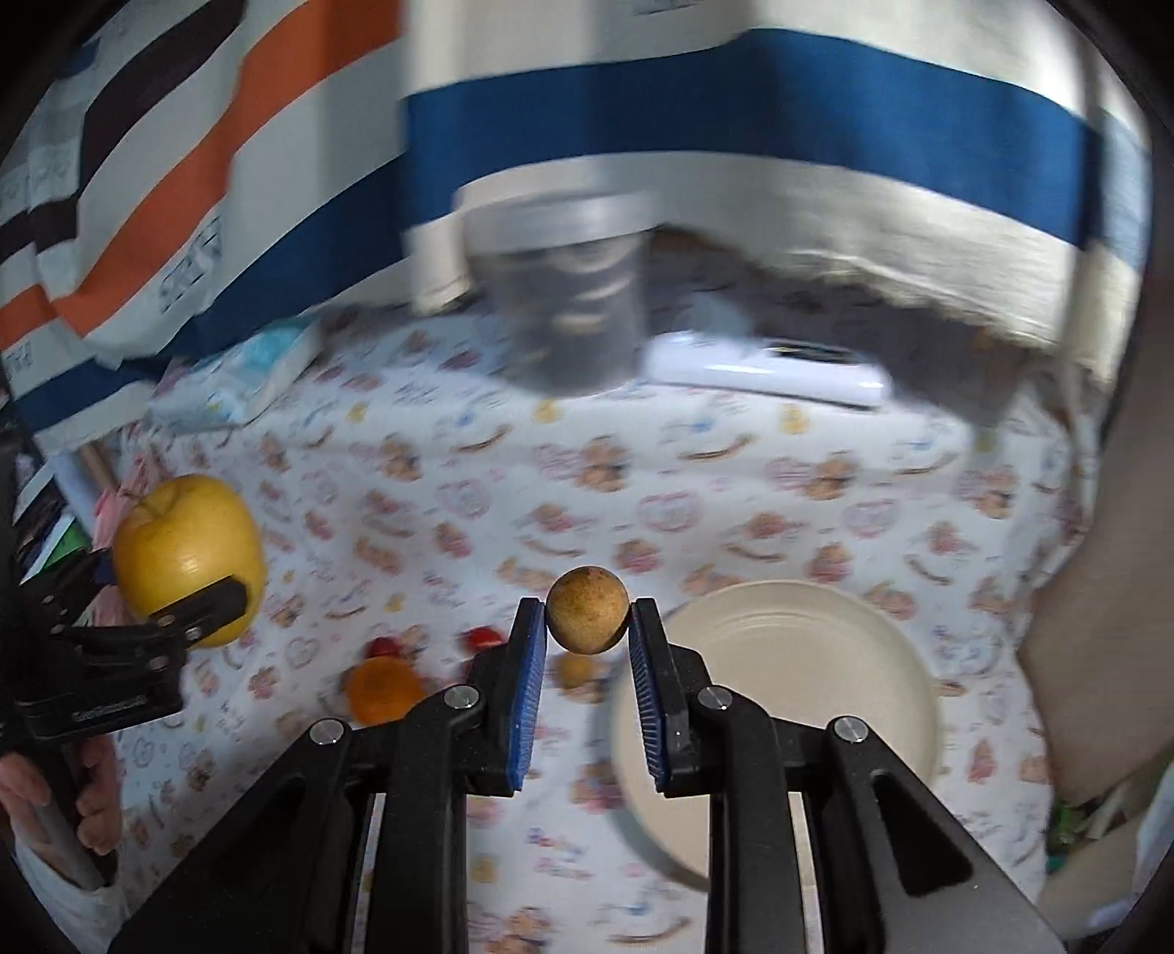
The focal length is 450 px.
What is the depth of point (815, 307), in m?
0.287
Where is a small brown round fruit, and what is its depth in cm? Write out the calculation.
Location: (588, 597)
Edges: (587, 566), (587, 654)
Span in pixels = 654 − 566 = 88 px
Actual span ≈ 2.4 cm
Distance from the camera = focal length × actual span ÷ span in pixels = 450 × 2.4 ÷ 88 = 12.3 cm
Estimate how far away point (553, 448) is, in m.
0.252
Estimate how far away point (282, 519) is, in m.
0.340
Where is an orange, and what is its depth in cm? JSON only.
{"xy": [385, 687], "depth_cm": 22.4}
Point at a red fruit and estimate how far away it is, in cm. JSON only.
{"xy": [385, 643], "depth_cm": 26.7}
